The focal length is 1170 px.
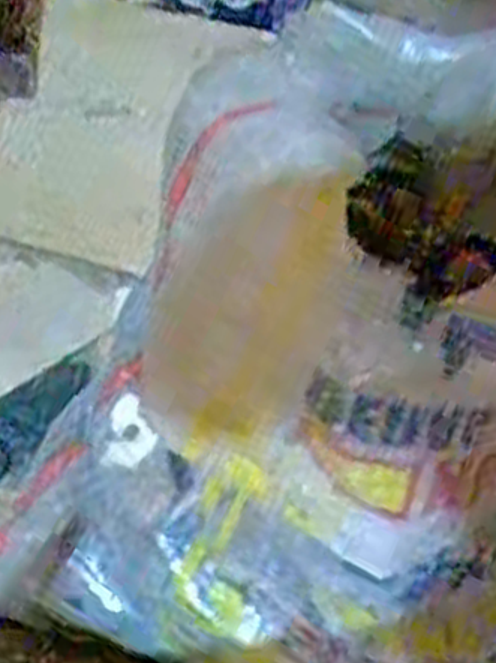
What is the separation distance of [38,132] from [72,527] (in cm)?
36.8

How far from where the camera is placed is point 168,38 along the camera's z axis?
1.01 meters

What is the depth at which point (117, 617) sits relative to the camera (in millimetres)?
642

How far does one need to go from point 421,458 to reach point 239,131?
0.550 feet

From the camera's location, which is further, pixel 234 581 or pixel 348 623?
pixel 234 581

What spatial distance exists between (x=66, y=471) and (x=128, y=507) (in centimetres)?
4.9

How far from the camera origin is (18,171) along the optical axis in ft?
2.91

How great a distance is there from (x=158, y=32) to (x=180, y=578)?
1.837ft

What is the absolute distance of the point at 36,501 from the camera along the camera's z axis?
65.9cm

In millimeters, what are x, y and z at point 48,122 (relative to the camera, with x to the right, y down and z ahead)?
(-153, -161, 891)

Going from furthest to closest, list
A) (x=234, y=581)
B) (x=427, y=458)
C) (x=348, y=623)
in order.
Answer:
(x=234, y=581) > (x=348, y=623) > (x=427, y=458)

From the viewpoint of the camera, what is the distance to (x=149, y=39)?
3.361 feet

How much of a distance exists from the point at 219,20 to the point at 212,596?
537 mm

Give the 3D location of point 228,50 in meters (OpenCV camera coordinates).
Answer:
(-0.017, -0.238, 0.995)

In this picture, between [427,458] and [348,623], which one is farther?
[348,623]

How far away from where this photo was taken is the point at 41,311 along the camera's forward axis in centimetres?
86.9

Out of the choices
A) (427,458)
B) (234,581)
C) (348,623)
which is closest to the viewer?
(427,458)

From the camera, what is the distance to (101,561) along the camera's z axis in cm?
63.0

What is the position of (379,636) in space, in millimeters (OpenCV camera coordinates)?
(59, 138, 540)

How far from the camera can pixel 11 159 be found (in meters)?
0.89

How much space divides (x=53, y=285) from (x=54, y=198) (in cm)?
7.6

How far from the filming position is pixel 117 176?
92.5cm

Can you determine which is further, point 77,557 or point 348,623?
point 77,557
